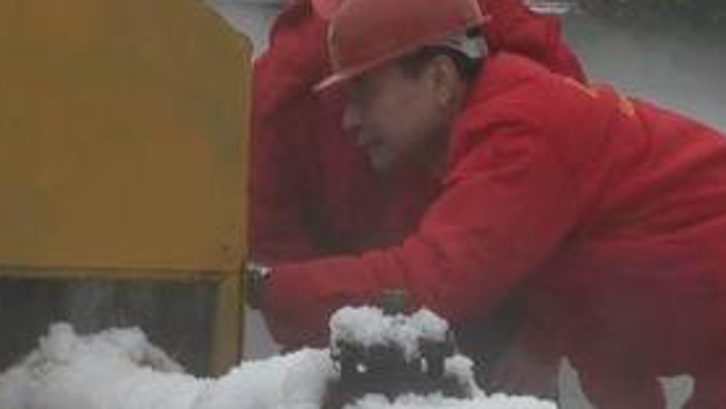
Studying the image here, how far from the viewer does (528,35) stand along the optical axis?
3.15 m

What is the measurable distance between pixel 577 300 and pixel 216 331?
629mm

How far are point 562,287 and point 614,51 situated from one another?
1883 centimetres

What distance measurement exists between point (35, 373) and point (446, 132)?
76 cm

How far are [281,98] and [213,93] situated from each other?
2.44 feet

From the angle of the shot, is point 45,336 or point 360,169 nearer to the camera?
point 45,336

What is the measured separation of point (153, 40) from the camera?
2452 mm

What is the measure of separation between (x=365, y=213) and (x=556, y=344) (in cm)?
36

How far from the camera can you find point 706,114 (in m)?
21.3

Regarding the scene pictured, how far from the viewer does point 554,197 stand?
2807mm

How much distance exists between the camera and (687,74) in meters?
21.0

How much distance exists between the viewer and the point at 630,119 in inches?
119

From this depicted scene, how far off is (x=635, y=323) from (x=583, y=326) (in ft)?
0.27

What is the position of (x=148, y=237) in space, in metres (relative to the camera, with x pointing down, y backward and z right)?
(0.04, -2.49, -0.25)

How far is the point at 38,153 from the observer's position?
2389 millimetres

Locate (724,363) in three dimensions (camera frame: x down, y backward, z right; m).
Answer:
(0.23, -3.09, 0.52)

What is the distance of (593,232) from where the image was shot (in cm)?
297

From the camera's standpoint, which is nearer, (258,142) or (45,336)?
(45,336)

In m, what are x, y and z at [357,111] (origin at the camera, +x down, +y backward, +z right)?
(-0.13, -2.96, -0.01)

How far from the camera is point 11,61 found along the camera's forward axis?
234 cm

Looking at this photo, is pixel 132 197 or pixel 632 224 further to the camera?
pixel 632 224
